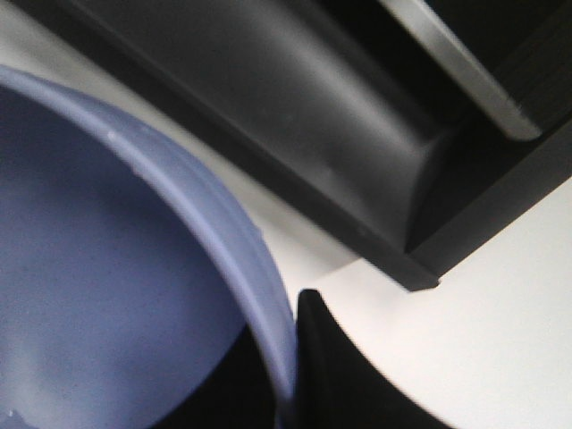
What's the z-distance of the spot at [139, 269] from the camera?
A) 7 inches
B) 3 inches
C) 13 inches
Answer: A
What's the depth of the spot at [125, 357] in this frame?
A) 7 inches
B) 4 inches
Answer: A
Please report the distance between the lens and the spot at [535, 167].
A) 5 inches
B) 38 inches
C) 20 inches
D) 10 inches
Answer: D
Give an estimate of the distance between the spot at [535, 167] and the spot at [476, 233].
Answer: 2 inches
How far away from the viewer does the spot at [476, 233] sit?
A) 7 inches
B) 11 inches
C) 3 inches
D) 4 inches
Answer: B
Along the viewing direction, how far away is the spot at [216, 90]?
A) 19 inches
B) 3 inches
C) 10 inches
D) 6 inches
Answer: C
